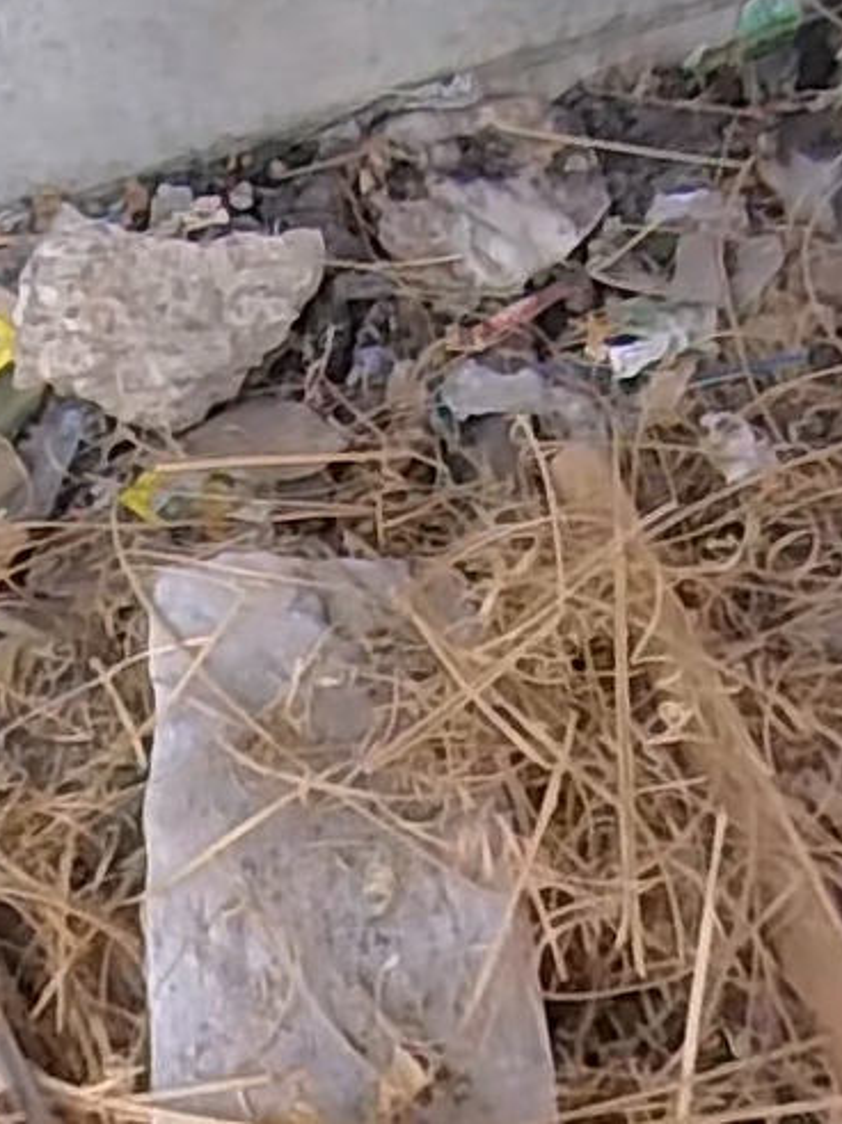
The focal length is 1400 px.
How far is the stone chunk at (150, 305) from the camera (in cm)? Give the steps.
Opposite edges: (17, 284), (320, 284)
Real size ≈ 23.6 cm
Apparent size = 320 - 17 = 303 px
Depth = focal length · real size / apparent size = 1400 · 23.6 / 303 = 109.0 cm
